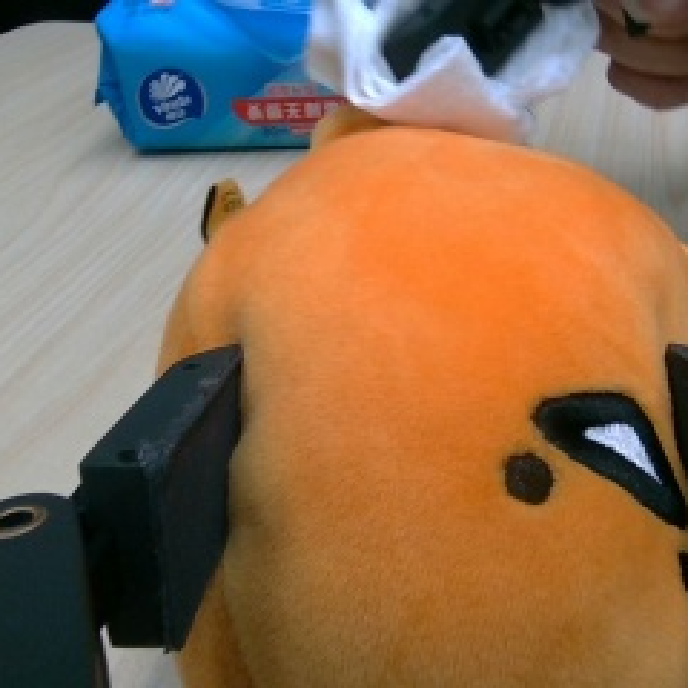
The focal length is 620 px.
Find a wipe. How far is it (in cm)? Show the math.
Position in the image: (454, 98)
Endpoints: (308, 71), (577, 71)
Apparent span = 577 − 308 = 269 px
True span ≈ 6.1 cm
Depth = focal length × true span ÷ apparent span = 620 × 6.1 ÷ 269 = 14.1 cm
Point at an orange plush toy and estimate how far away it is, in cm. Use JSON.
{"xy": [451, 290], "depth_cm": 8.0}
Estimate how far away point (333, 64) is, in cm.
13.7
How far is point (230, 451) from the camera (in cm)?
7.9
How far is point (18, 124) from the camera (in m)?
0.377
